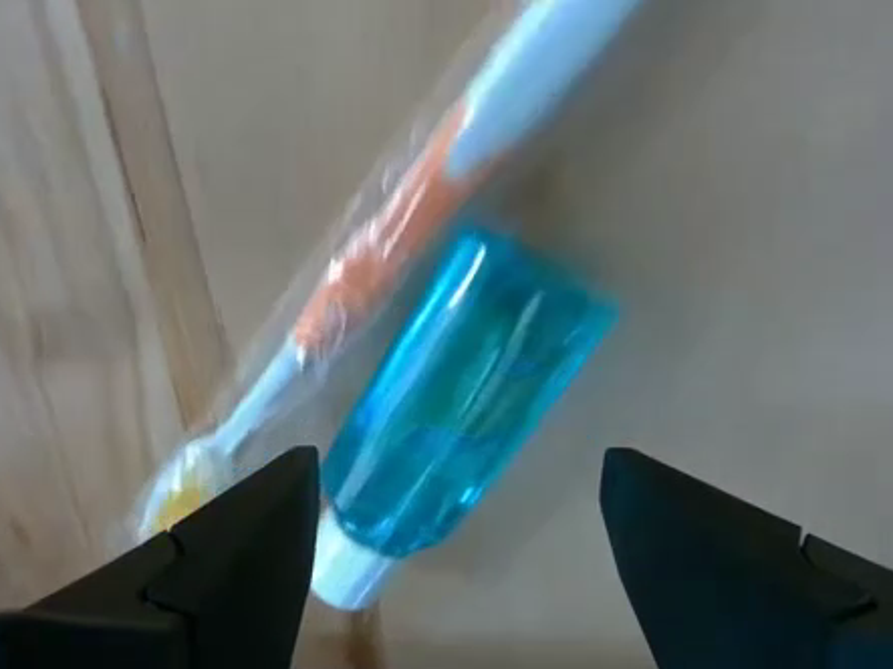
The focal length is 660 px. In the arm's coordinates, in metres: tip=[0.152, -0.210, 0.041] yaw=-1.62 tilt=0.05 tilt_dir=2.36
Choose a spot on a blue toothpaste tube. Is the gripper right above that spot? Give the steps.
Blue toothpaste tube: pixel (452, 412)
Where the gripper would land: (449, 400)
Error right in the picture ≈ 0.000 m
Error up in the picture ≈ -0.003 m
Picture right, in the arm's axes = (cos(yaw), sin(yaw)) = (cos(-1.62), sin(-1.62)) = (-0.049, -0.999)
Picture up, in the arm's axes = (-sin(yaw), cos(yaw)) = (0.999, -0.049)
Move = error right × picture right + error up × picture up = 0.000 × (-0.049, -0.999) + (-0.003) × (0.999, -0.049) = (-0.003, 0.000) m
New position = tip + move = (0.152, -0.210) + (-0.003, 0.000) = (0.149, -0.210) m
Distance to move = √((-0.003)² + 0.000²) = 0.003 m
Lined up (within 0.02 m)? 0.003 < 0.02, so yes
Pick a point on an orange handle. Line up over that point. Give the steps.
Orange handle: pixel (394, 262)
Where the gripper would land: (449, 400)
Error right in the picture ≈ -0.012 m
Error up in the picture ≈ 0.027 m
Picture right, in the arm's axes = (cos(yaw), sin(yaw)) = (cos(-1.62), sin(-1.62)) = (-0.049, -0.999)
Picture up, in the arm's axes = (-sin(yaw), cos(yaw)) = (0.999, -0.049)
Move = error right × picture right + error up × picture up = -0.012 × (-0.049, -0.999) + 0.027 × (0.999, -0.049) = (0.028, 0.011) m
New position = tip + move = (0.152, -0.210) + (0.028, 0.011) = (0.180, -0.199) m
Distance to move = √(0.028² + 0.011²) = 0.030 m
Already lined up (within 0.02 m)? 0.030 ≥ 0.02, so no
